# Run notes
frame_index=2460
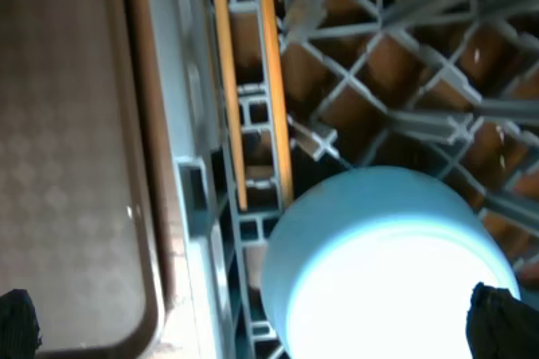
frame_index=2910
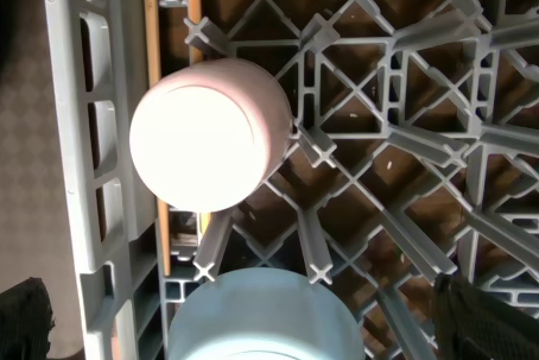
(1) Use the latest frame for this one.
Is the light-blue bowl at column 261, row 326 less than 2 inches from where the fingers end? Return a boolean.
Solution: False
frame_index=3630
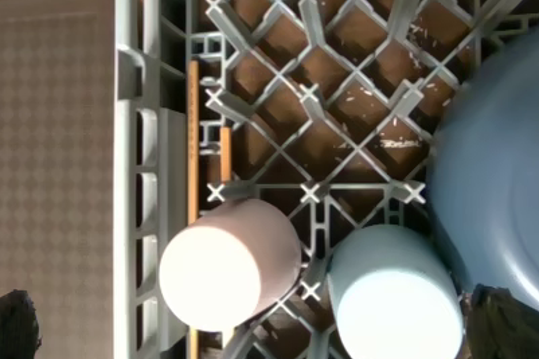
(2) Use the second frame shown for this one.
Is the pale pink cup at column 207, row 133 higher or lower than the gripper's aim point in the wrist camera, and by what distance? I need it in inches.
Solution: Roughly 0.9 inches up.
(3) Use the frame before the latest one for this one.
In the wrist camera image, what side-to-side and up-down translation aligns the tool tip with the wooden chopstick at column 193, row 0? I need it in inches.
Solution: 0.9 inches left and 2.7 inches up in the end effector's frame.
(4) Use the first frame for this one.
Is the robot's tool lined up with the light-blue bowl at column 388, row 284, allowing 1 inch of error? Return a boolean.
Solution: False
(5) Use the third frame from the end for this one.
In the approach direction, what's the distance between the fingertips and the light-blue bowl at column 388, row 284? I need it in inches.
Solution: Roughly 2.6 inches ahead of the tips.
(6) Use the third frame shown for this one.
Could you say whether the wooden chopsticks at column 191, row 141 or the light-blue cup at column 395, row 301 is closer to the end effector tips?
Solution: The closer one is the light-blue cup.
